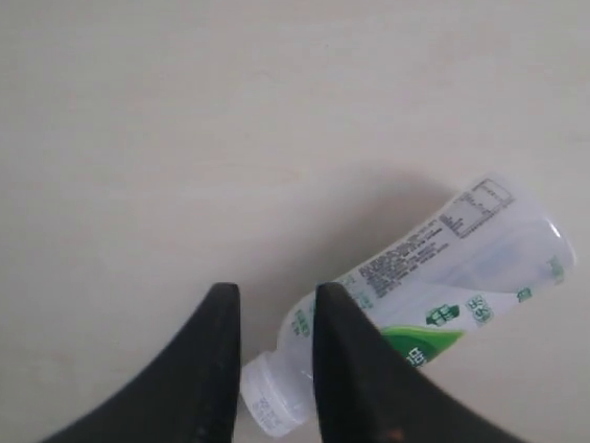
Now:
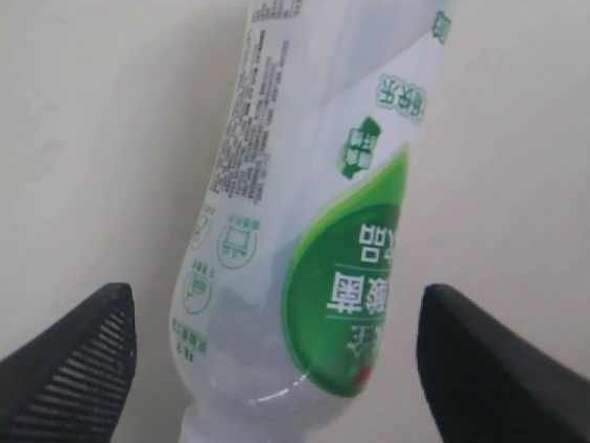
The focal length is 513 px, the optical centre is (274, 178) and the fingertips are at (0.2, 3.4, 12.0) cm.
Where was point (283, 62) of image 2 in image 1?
[439, 251]
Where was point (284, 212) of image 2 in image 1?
[386, 312]
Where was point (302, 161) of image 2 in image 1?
[412, 298]
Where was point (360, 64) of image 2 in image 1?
[468, 281]
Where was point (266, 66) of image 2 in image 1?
[430, 245]
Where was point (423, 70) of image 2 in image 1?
[499, 306]
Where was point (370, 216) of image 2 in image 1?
[422, 346]
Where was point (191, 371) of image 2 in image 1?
[289, 338]
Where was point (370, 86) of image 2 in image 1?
[468, 294]
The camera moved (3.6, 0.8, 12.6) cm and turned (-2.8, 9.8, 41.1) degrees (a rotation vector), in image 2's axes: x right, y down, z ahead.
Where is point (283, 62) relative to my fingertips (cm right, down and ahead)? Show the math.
In image 1: (439, 251)
Lens distortion: small
Without the rotation = (439, 251) rotated by (2.8, -9.8, -41.1) degrees = (352, 134)
Shift in y = 134 - 62 = 72 px
Pixels from centre = 134 - 178 = -44 px
Depth = (focal length · move down - pixels from centre · move ahead) / shift = (513 · 0.8 - (-44) · 12.6) / 72 = (410.4 - (-554.4)) / 72 = 964.8 / 72 = 13.4 cm
Right of the camera = (x - centre x) · depth / focal length = (283 - 274) · 13.4 / 513 = 0.2 cm
Down from the camera = (y - centre y) · depth / focal length = (62 - 178) · 13.4 / 513 = -3.0 cm
From the fingertips = (right, down, depth) - fingertips = (0.2, -3.0, 13.4) - (0.2, 3.4, 12.0) = (0.0, -6.4, 1.4) cm
Between the fingers? no
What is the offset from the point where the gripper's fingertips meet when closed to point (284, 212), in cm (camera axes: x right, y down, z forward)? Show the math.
In image 1: (386, 312)
Lens distortion: small
Without the rotation = (386, 312) rotated by (2.8, -9.8, -41.1) degrees = (352, 211)
Shift in x = 352 - 284 = 68 px
Pixels from centre = 352 - 274 = 78 px
Depth = (focal length · move right - pixels from centre · move ahead) / shift = (513 · 3.6 - 78 · 12.6) / 68 = (1846.8 - 982.8) / 68 = 864 / 68 = 12.7 cm
Right of the camera = (x - centre x) · depth / focal length = (284 - 274) · 12.7 / 513 = 0.2 cm
Down from the camera = (y - centre y) · depth / focal length = (212 - 178) · 12.7 / 513 = 0.8 cm
From the fingertips = (right, down, depth) - fingertips = (0.2, 0.8, 12.7) - (0.2, 3.4, 12.0) = (0.0, -2.6, 0.7) cm
Between the fingers? no
